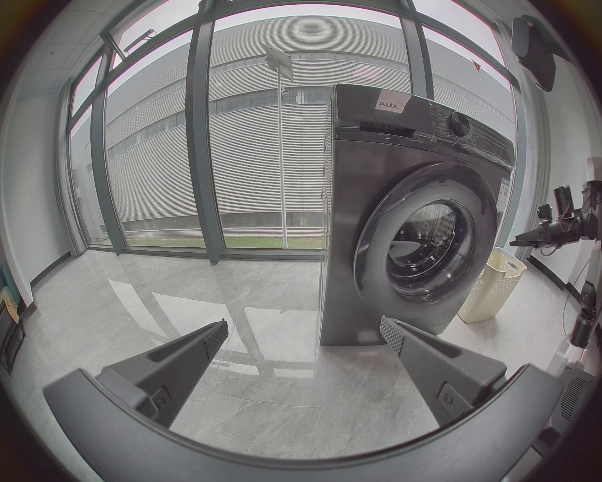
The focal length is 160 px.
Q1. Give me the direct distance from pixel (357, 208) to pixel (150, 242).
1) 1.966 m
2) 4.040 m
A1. 1) 1.966 m

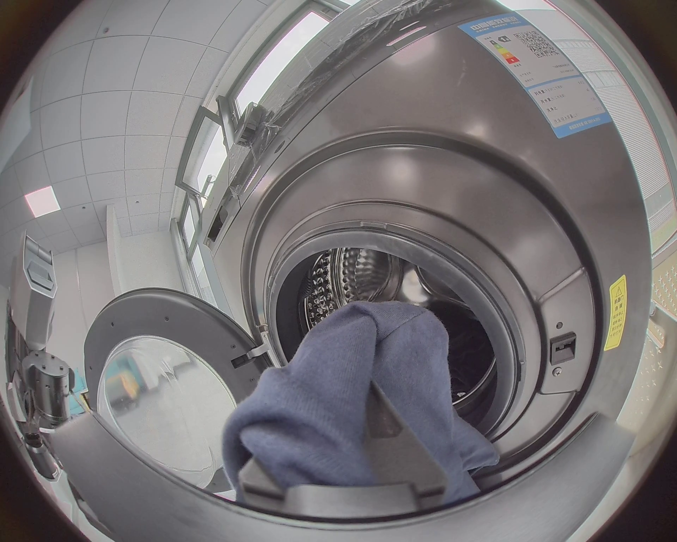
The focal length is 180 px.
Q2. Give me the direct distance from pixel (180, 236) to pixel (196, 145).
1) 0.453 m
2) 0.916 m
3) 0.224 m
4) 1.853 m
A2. 4) 1.853 m

